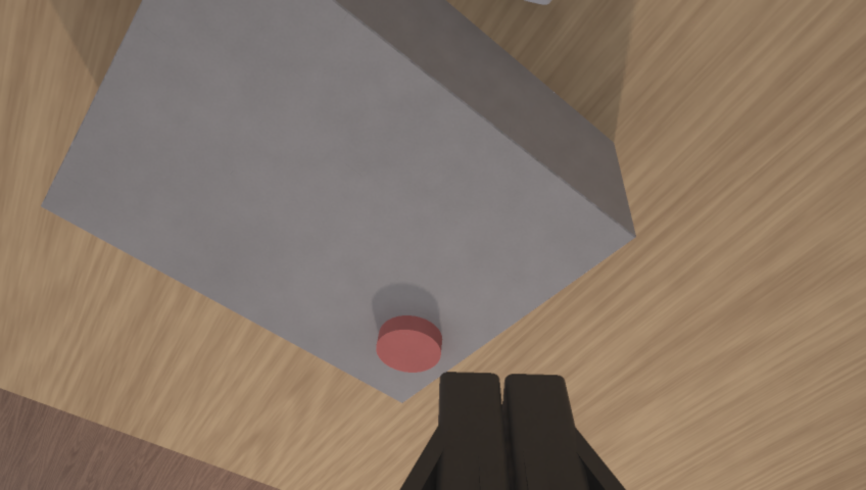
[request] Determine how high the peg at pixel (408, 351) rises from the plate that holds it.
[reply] 0.8 cm
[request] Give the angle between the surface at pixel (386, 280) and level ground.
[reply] 0°
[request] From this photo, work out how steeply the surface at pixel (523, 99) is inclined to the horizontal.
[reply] 90°
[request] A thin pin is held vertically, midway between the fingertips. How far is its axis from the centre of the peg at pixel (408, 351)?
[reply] 13.2 cm
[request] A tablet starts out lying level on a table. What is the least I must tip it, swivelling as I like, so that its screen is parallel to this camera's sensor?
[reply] 41°
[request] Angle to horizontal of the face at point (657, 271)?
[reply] 0°
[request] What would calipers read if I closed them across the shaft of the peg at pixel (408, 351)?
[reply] 2.9 cm
